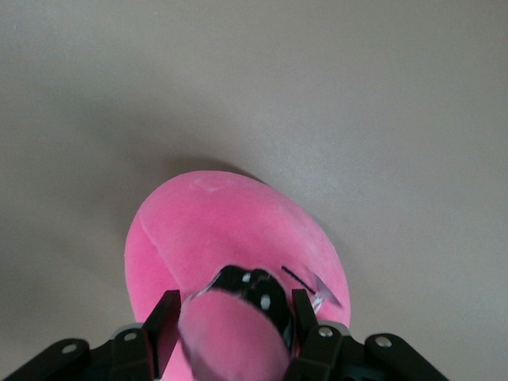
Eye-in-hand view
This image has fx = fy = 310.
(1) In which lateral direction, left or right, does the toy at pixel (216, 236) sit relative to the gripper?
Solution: left
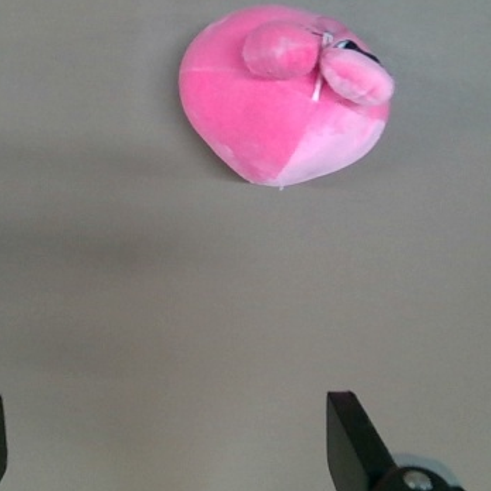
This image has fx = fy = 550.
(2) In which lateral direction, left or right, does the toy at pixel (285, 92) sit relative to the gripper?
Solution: right
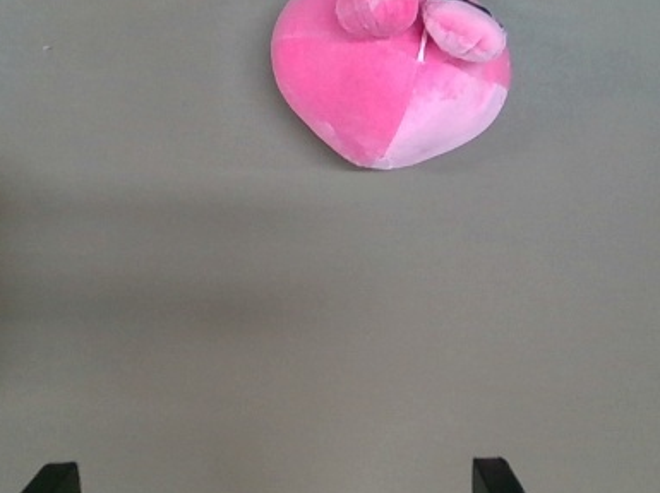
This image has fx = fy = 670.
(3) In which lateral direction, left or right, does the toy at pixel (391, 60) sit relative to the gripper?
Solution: right
